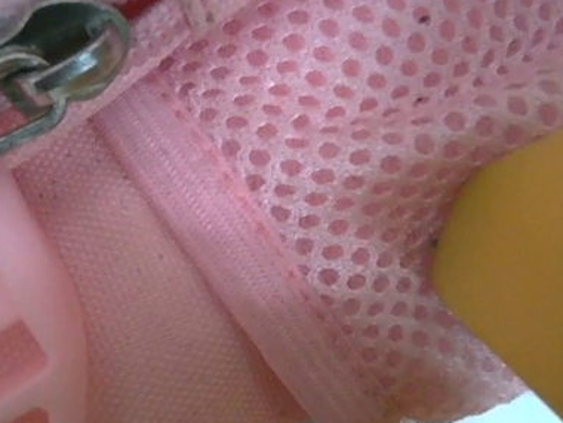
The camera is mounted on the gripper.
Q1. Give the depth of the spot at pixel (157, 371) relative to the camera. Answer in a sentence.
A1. The camera is separated from the spot at pixel (157, 371) by 0.069 m.

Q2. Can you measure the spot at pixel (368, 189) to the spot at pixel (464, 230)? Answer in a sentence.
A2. The distance of the spot at pixel (368, 189) from the spot at pixel (464, 230) is about 0.012 m.

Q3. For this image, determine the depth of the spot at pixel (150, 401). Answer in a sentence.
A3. The depth at the spot at pixel (150, 401) is 0.069 m.

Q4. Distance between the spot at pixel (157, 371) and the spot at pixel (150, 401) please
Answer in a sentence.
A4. The 3D distance between the spot at pixel (157, 371) and the spot at pixel (150, 401) comes to 0.004 m.

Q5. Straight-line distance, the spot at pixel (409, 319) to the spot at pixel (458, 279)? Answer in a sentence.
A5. The segment joining the spot at pixel (409, 319) and the spot at pixel (458, 279) has a length of 0.011 m.

